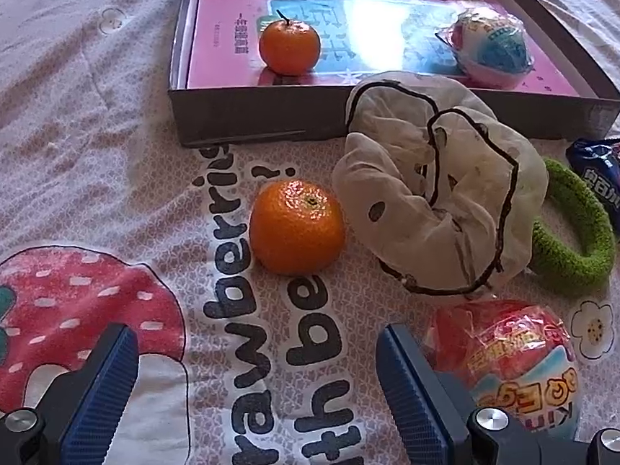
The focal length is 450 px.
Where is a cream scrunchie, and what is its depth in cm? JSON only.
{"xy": [441, 190], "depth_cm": 17.4}
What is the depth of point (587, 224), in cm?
18.7
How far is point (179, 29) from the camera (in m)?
0.263
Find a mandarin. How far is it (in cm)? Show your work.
Position in the image: (289, 47)
Edges: (258, 42), (320, 54)
Apparent size = sqrt((320 - 258)**2 + (54 - 42)**2) = 63 px
True size ~ 3.8 cm
Depth = focal length * true size / apparent size = 450 * 3.8 / 63 = 27.1 cm
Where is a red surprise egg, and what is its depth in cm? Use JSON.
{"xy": [508, 367], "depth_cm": 11.9}
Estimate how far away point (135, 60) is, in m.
0.284
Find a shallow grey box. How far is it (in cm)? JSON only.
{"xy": [268, 115], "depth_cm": 22.8}
